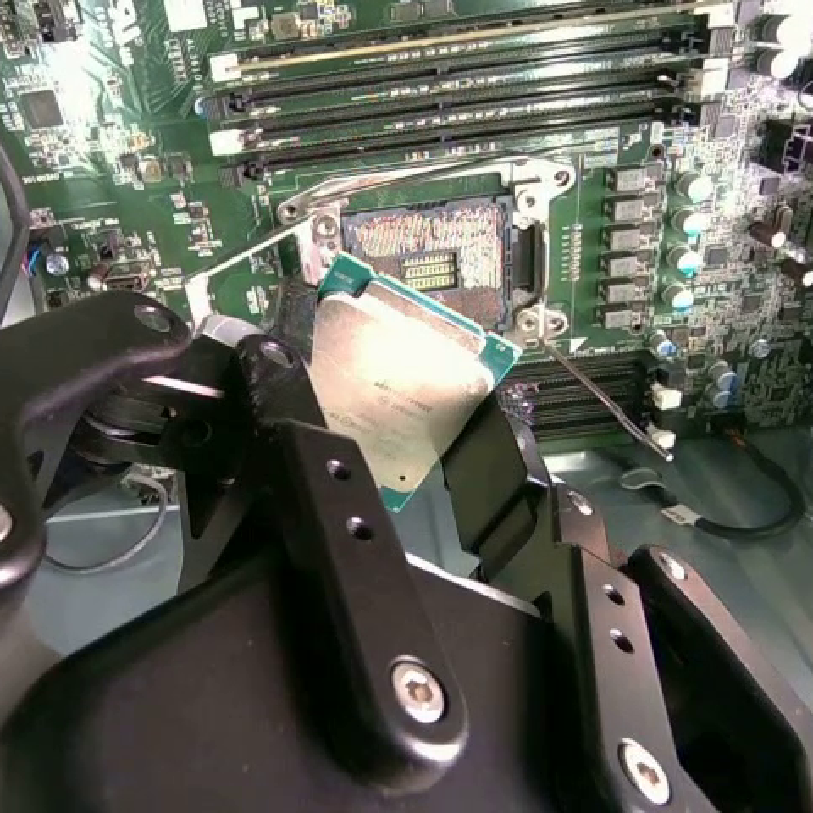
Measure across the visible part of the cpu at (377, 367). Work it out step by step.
Real size ≈ 4.1 cm
Opposite edges: (315, 318), (459, 431)
Apparent size = √((459 − 315)² + (431 − 318)²) = 183 px
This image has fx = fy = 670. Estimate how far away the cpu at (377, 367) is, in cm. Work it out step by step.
Distance = focal length × real size ÷ apparent size = 670 × 4.1 ÷ 183 = 15.0 cm
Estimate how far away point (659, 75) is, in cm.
20.9
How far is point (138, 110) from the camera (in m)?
0.22
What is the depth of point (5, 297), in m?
0.21
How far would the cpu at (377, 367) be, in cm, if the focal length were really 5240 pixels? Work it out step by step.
Distance = focal length × real size ÷ apparent size = 5240 × 4.1 ÷ 183 = 117.4 cm
